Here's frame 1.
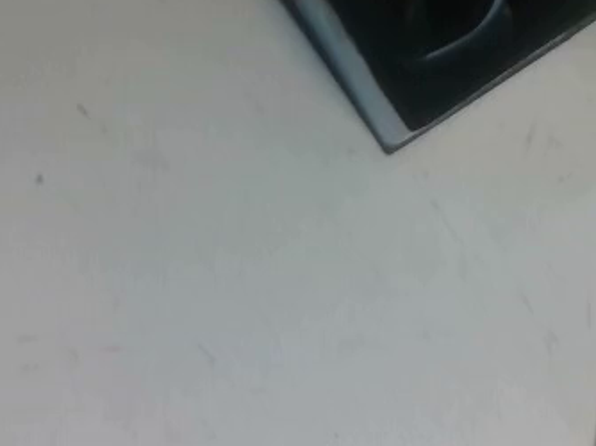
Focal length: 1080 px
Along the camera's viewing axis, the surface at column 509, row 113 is 333 mm out.
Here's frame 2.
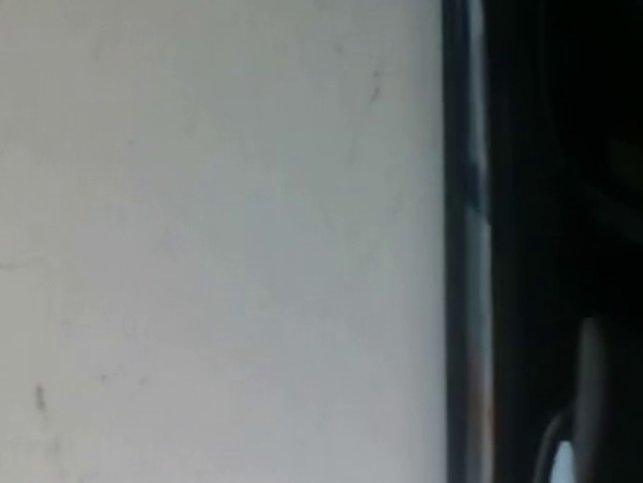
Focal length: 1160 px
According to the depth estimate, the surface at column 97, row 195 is 201 mm from the camera.
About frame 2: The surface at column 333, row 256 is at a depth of 200 mm.
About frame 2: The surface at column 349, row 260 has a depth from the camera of 200 mm.
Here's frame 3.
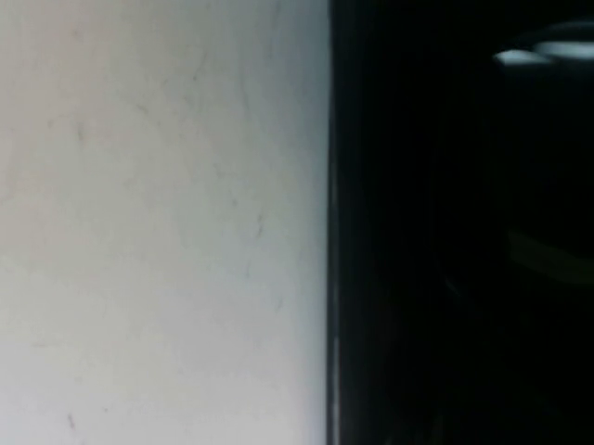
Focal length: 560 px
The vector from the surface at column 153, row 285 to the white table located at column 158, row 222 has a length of 17 mm.
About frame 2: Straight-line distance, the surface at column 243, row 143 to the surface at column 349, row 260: 27 mm.
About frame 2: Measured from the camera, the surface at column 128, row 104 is 198 mm away.
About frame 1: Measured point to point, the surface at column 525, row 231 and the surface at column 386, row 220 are 43 mm apart.
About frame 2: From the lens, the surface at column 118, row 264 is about 203 mm away.
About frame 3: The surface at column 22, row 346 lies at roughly 154 mm from the camera.
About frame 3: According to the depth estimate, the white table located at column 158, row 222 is 144 mm from the camera.
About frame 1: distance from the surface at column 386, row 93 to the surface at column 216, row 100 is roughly 60 mm
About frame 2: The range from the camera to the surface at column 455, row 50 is 189 mm.
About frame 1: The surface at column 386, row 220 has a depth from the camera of 329 mm.
